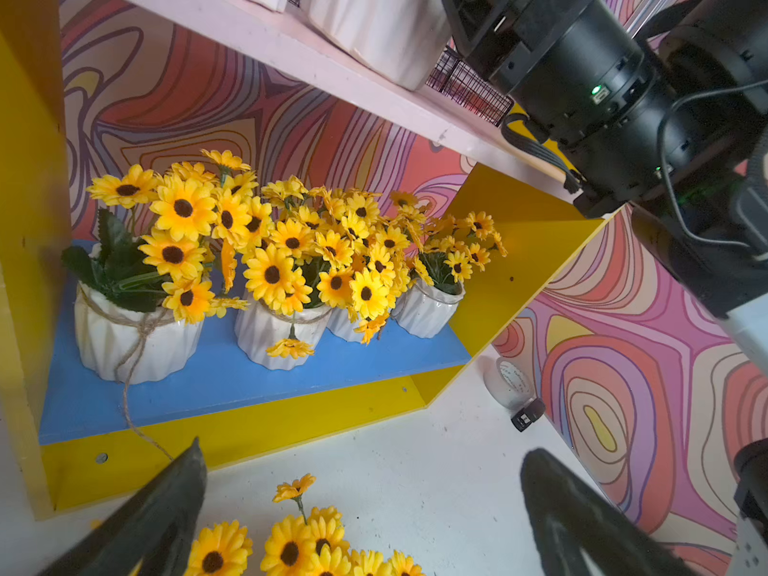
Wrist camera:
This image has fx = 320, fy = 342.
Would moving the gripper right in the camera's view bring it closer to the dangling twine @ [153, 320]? No.
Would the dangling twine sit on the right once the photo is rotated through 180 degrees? Yes.
